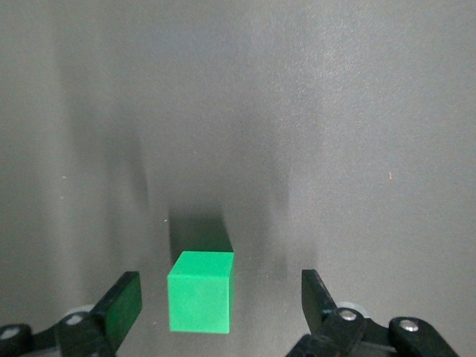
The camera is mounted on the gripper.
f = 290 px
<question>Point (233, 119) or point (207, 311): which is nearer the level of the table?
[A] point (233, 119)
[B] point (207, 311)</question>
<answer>[A] point (233, 119)</answer>
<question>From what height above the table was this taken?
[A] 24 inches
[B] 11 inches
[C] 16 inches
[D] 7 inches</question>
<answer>[D] 7 inches</answer>
